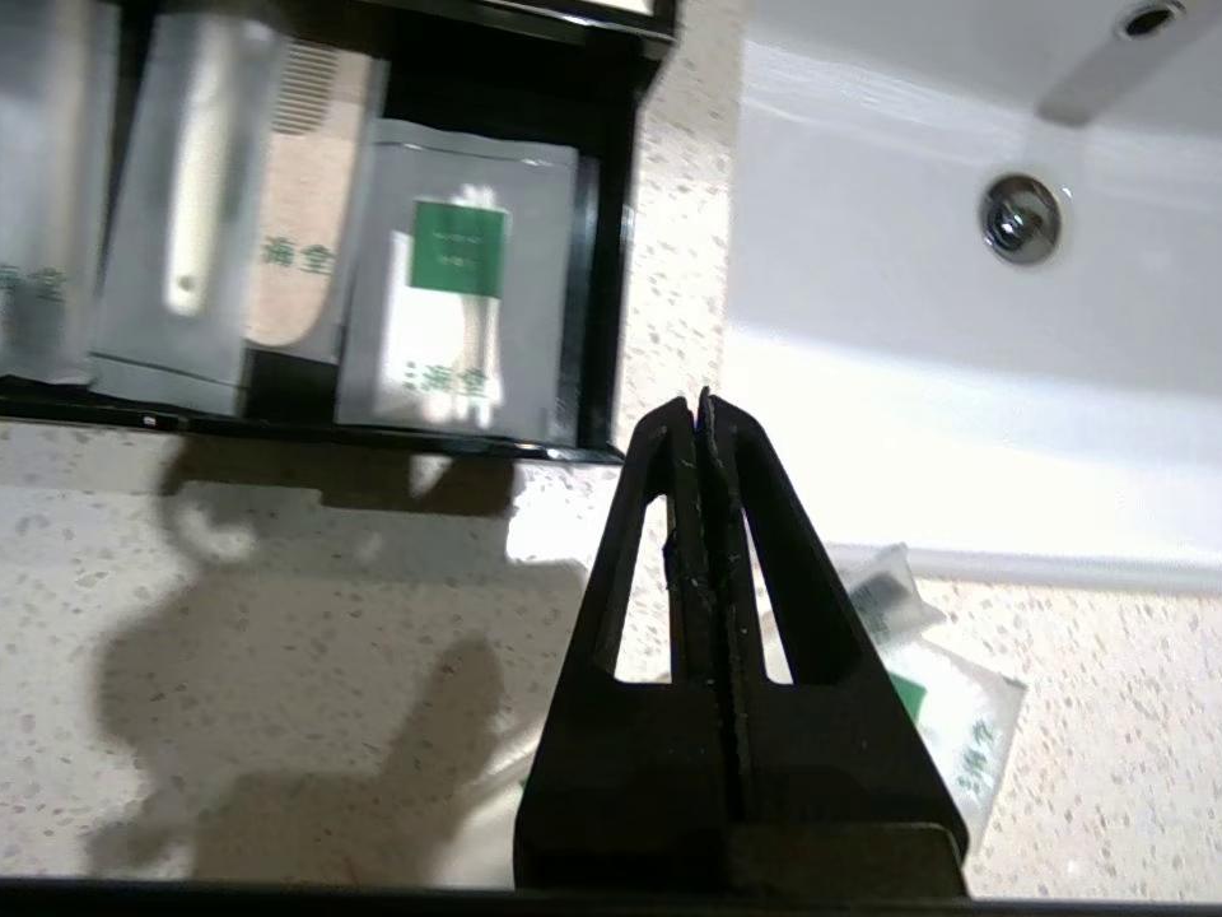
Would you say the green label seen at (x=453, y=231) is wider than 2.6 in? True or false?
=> false
